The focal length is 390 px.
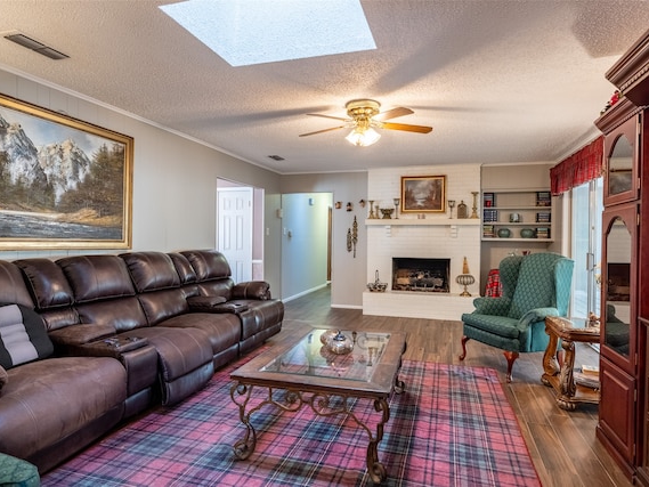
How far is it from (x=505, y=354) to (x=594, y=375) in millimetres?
652

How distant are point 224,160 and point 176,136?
3.41 feet

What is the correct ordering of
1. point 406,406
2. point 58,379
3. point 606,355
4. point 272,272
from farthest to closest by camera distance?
point 272,272
point 406,406
point 606,355
point 58,379

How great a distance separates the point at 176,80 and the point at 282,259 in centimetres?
470

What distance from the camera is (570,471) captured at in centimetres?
212

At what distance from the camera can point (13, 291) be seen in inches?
99.6

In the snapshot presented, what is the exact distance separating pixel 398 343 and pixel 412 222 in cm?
383

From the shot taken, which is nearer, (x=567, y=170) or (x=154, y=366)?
(x=154, y=366)

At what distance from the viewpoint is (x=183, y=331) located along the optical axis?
3.04 metres

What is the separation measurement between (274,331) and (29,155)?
2860 mm

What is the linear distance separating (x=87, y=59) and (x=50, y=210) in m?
1.25

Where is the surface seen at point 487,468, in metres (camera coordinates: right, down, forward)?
(0.87, 1.20, 2.12)

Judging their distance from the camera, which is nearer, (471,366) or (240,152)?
(471,366)

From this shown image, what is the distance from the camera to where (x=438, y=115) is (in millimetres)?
3831

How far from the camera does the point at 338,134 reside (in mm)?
4539

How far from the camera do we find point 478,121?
4001 millimetres

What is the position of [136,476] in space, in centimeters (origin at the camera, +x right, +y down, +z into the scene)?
(-96, 119, 199)

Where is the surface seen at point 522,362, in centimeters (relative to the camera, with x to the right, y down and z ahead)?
(200, 120, 401)

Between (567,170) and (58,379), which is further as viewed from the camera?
(567,170)

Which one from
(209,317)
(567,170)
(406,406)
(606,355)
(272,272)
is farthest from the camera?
(272,272)

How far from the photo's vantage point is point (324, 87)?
3.10m

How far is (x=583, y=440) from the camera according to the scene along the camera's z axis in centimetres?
245

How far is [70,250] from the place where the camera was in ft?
10.9
